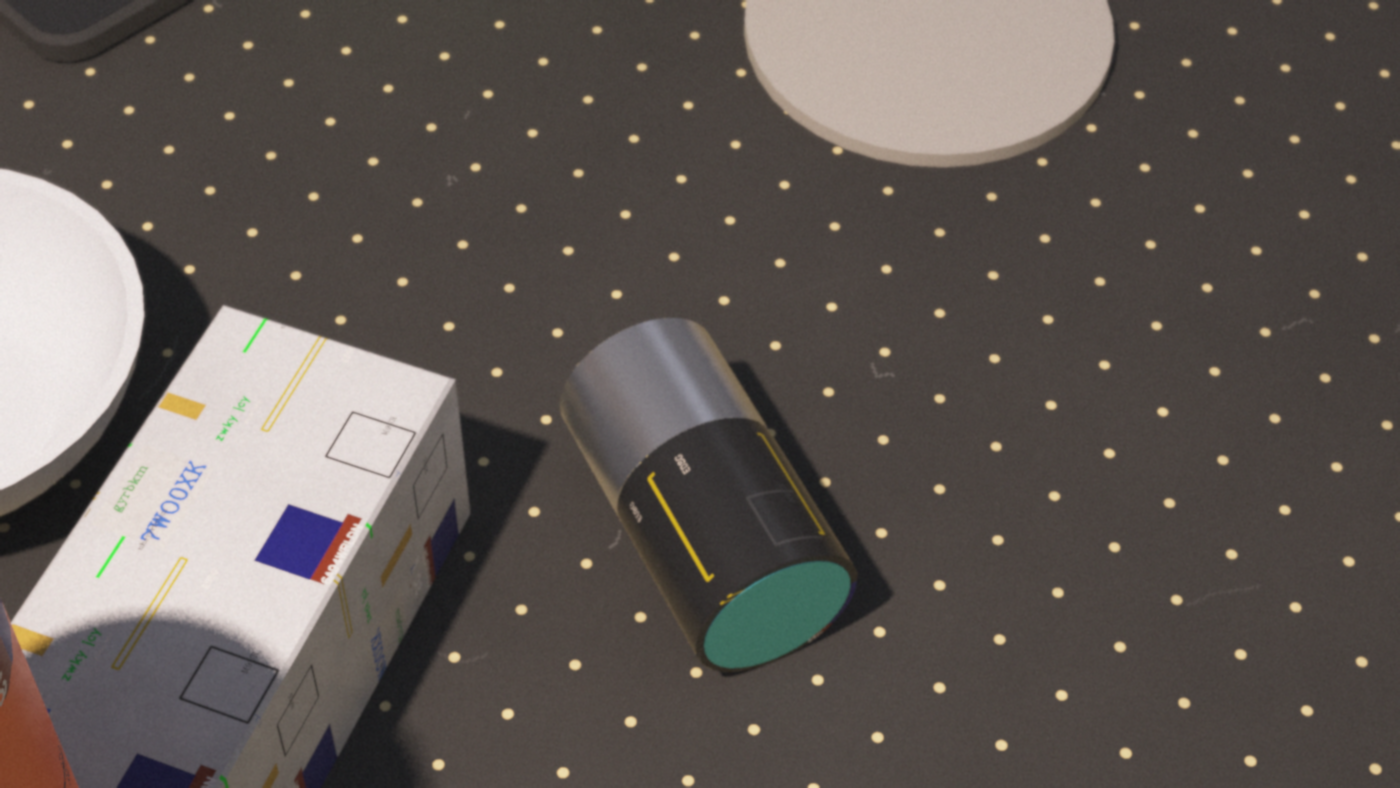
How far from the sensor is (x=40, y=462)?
423mm

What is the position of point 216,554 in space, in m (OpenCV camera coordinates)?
(-0.082, 0.027, 0.395)

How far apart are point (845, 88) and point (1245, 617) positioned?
0.506 ft

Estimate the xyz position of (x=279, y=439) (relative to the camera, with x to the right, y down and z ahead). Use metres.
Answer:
(-0.074, 0.008, 0.410)

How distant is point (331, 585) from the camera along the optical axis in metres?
0.392

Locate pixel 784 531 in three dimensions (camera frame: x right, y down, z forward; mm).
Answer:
(15, 24, 414)

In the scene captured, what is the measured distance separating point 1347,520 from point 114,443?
245mm

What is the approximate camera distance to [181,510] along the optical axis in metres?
0.401

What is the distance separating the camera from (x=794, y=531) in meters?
0.415

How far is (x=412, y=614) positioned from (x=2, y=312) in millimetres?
113

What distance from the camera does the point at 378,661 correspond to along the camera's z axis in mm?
427

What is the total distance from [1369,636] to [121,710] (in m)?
0.230

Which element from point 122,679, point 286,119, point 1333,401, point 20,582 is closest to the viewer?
point 122,679

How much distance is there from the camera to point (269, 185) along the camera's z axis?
19.97 inches

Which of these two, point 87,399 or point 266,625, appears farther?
point 87,399

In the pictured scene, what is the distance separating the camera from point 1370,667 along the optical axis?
437 mm

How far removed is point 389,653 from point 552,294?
0.308 feet

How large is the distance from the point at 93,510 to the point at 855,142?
0.194m

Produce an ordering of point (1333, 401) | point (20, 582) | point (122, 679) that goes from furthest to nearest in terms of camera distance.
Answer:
1. point (1333, 401)
2. point (20, 582)
3. point (122, 679)

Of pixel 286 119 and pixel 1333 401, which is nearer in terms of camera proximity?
pixel 1333 401

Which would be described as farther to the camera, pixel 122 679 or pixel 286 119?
pixel 286 119

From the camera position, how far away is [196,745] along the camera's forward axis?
0.373m

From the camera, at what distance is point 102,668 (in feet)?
1.251
